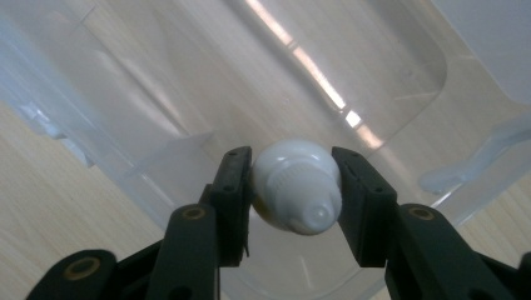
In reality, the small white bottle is 2.8 centimetres wide.
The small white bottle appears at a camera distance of 7.5 centimetres.
